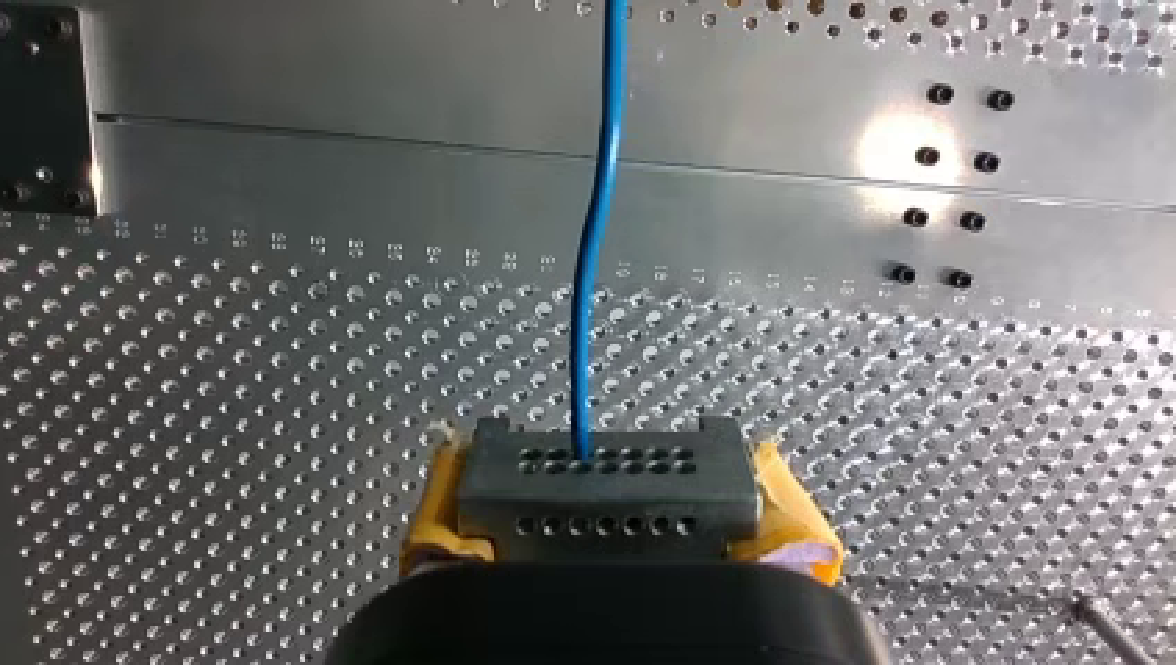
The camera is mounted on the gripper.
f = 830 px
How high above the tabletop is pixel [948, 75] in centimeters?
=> about 0.0 cm
